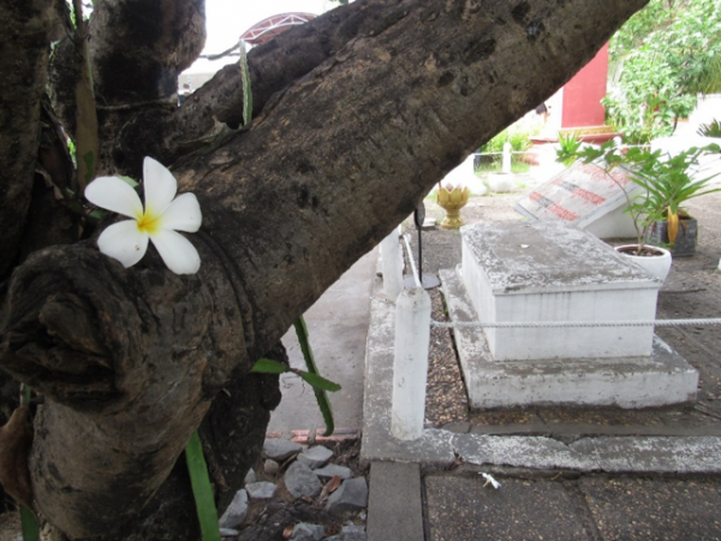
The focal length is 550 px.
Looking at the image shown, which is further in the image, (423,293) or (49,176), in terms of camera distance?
(423,293)

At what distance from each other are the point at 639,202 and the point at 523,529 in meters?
4.99

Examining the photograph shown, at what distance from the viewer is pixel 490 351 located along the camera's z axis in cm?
337

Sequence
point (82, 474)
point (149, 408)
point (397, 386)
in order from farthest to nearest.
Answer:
point (397, 386), point (82, 474), point (149, 408)

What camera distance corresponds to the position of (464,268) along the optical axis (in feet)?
15.0

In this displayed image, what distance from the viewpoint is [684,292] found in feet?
15.7

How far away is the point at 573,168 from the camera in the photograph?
7375 mm

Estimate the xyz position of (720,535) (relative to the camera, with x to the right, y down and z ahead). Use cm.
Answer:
(143, 106, 220)

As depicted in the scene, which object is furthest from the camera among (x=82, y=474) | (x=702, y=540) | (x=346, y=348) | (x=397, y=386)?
(x=346, y=348)

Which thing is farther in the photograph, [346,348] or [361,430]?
[346,348]

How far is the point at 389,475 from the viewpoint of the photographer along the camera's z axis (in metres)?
2.61

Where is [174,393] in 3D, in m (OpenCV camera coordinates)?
(-0.26, 0.17, 0.78)

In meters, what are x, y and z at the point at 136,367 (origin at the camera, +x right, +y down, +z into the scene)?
(-0.29, 0.12, 0.70)

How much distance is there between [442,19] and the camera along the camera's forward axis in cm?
88

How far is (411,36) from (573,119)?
1184 cm

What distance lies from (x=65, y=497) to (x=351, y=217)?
0.70 metres

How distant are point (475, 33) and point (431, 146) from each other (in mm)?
188

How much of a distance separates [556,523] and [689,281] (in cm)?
364

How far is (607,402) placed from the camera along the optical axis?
3127 mm

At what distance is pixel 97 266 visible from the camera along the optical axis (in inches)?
27.3

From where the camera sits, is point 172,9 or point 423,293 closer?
point 172,9

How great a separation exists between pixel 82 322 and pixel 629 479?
2.66 m

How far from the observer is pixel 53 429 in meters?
0.93
